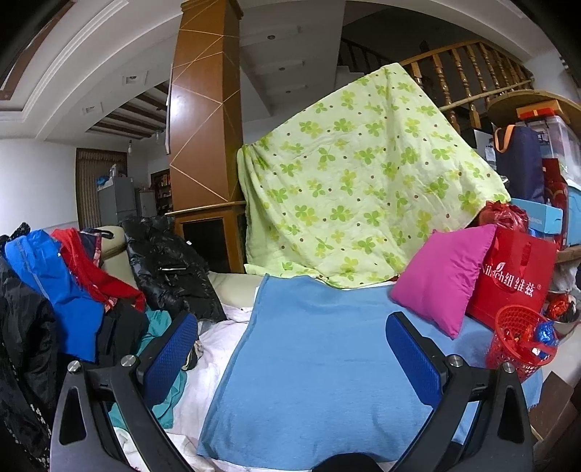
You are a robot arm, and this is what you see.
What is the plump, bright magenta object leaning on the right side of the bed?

It is a pillow.

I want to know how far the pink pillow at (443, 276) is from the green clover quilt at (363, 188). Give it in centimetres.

74.3 centimeters

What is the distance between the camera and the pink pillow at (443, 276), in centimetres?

59.5 centimeters

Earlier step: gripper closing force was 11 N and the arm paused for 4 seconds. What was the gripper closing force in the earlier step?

11 N

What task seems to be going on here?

The gripper seems to be tidying or making the bed.

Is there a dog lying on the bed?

No, there is no dog on the bed.

